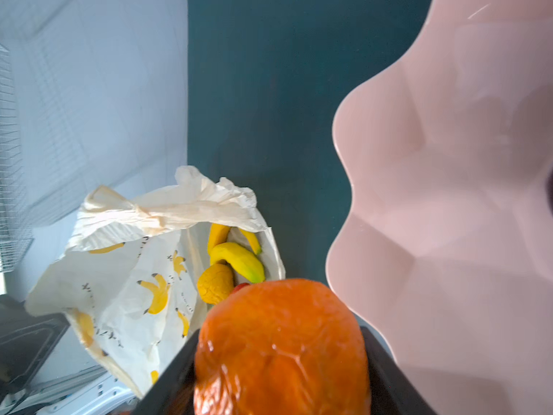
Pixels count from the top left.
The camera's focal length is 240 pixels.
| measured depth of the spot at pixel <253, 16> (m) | 0.348 |
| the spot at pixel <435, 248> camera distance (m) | 0.147 |
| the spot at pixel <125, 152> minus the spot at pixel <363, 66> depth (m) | 0.402 |
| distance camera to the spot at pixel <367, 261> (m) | 0.157 |
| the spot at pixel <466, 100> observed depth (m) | 0.140 |
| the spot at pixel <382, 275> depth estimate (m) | 0.153 |
